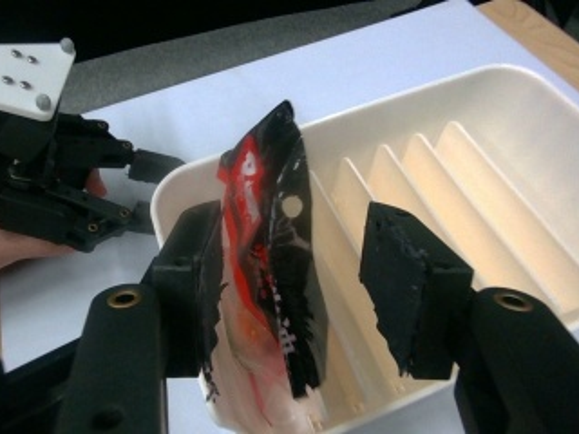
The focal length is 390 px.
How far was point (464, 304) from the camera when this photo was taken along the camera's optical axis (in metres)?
0.076

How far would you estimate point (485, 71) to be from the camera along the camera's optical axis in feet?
0.796

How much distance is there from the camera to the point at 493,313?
69 mm

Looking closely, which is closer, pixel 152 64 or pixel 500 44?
pixel 500 44

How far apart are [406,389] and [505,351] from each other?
0.161 meters

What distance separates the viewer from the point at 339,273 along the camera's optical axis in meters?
0.258

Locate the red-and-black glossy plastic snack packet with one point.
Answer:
(275,263)

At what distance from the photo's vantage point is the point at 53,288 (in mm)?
264

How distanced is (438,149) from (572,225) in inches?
3.48

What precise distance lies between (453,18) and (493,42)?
0.048 m

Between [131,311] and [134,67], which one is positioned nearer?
[131,311]

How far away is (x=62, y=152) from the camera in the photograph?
0.237 metres

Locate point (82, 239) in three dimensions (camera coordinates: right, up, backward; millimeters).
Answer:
(-117, -13, -212)

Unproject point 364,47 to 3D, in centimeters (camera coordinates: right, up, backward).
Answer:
(7.3, 16.6, -39.3)

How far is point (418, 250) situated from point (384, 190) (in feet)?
0.644

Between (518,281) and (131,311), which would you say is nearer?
(131,311)

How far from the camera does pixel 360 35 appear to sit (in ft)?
1.322

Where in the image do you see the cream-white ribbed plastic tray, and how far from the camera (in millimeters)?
[505, 181], 241 millimeters

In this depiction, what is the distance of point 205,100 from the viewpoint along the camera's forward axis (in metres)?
0.355
